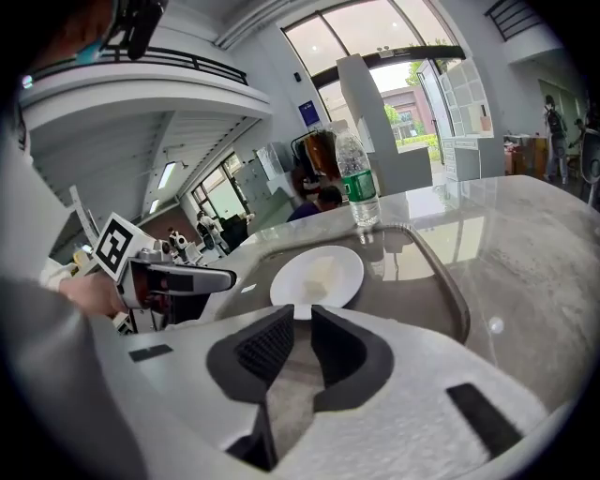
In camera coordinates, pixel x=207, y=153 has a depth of 303.3 cm.
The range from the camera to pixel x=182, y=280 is 12.8 cm.
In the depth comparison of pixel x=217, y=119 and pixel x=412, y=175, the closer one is pixel x=412, y=175.
